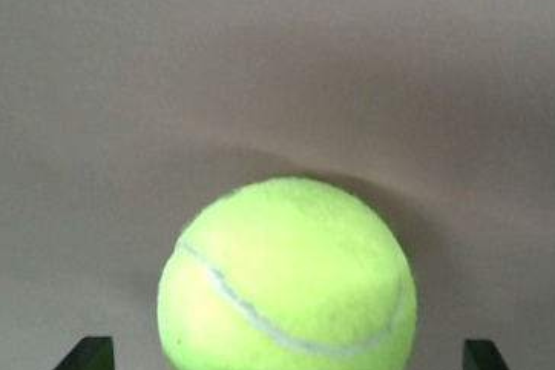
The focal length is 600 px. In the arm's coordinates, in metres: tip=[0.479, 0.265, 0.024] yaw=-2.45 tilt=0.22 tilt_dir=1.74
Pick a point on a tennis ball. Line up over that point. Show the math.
Tennis ball: pixel (287, 310)
Spot straight below the gripper: (294, 352)
Offset right in the picture ≈ 0.003 m
Offset up in the picture ≈ 0.029 m
Picture right, in the arm's axes = (cos(yaw), sin(yaw)) = (cos(-2.45), sin(-2.45)) = (-0.770, -0.638)
Picture up, in the arm's axes = (-sin(yaw), cos(yaw)) = (0.638, -0.770)
Move = offset right × picture right + offset up × picture up = 0.003 × (-0.770, -0.638) + 0.029 × (0.638, -0.770) = (0.016, -0.024) m
New position = tip + move = (0.479, 0.265) + (0.016, -0.024) = (0.495, 0.241) m
Length of the move = √(0.016² + (-0.024)²) = 0.029 m
Already lined up (within 0.02 m)? 0.029 ≥ 0.02, so no
